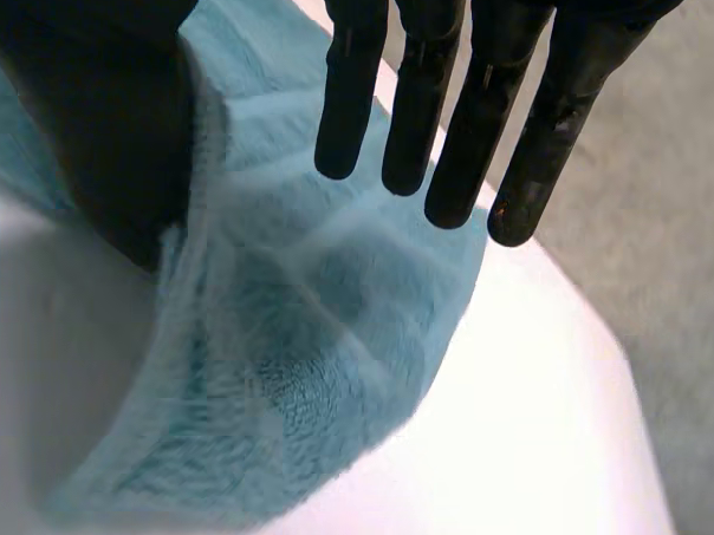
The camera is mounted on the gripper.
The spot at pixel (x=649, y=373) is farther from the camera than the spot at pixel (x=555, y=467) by 32.0 cm.
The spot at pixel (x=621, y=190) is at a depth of 54.9 cm.
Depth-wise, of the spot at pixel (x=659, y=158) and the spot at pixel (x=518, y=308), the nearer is the spot at pixel (x=518, y=308).
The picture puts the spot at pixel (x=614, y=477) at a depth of 33.7 cm.
